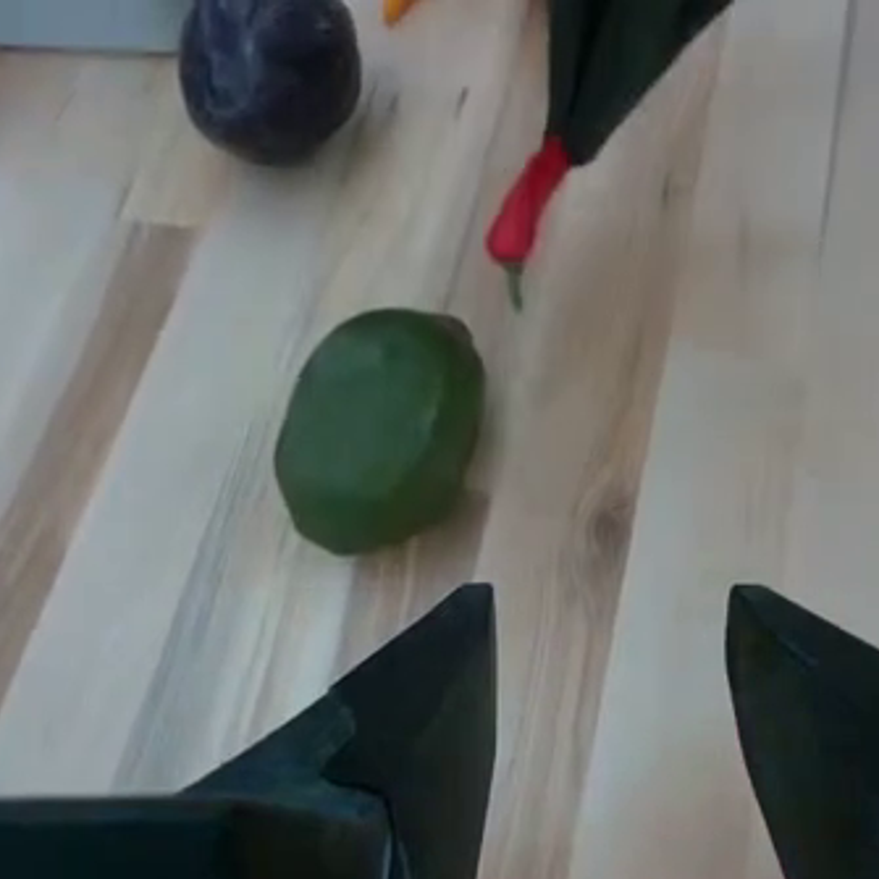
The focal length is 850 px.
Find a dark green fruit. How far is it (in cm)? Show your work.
Location: (376, 444)
Endpoints: (344, 552), (415, 313)
Size in pixels = √((415 − 344)² + (552 − 313)²) = 249 px
Actual size ≈ 7.0 cm
Depth = focal length × actual size ÷ size in pixels = 850 × 7.0 ÷ 249 = 23.9 cm
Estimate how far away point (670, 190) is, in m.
0.297
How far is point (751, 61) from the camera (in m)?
0.315
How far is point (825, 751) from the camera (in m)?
0.077
